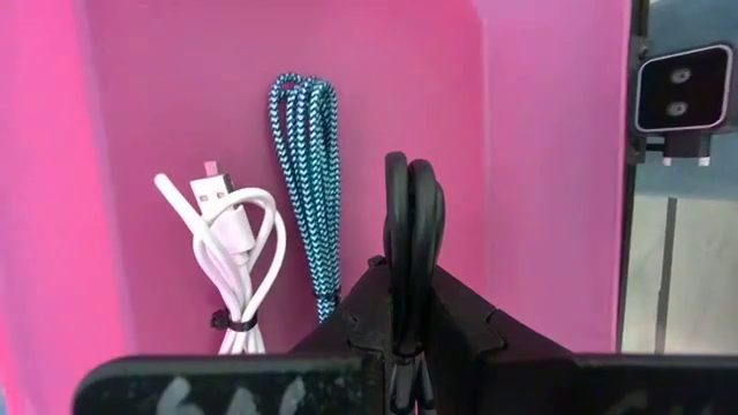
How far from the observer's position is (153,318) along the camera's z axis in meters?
0.14

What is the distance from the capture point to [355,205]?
16.7 cm

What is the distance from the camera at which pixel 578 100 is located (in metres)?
0.15

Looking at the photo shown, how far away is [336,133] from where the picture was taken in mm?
151

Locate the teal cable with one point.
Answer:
[306, 173]

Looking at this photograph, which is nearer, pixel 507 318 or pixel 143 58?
pixel 507 318

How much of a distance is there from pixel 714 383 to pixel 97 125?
0.16m

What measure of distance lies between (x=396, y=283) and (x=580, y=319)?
0.369 feet

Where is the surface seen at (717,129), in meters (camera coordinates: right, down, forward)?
(0.185, -0.044, 0.198)

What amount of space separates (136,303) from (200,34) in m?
0.10

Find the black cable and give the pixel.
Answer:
(412, 219)

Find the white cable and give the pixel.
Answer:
(232,247)

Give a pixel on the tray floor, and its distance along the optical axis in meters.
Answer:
(151, 105), 0.130 meters

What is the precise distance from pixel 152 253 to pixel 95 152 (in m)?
0.04

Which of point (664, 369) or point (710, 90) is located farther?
point (710, 90)

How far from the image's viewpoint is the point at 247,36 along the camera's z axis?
14.1 centimetres

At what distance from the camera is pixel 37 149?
0.12 metres

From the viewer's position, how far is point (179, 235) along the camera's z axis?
5.46 inches

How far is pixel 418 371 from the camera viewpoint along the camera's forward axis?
96 mm

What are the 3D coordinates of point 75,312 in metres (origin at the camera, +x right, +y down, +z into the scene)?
(-0.103, 0.036, 0.129)
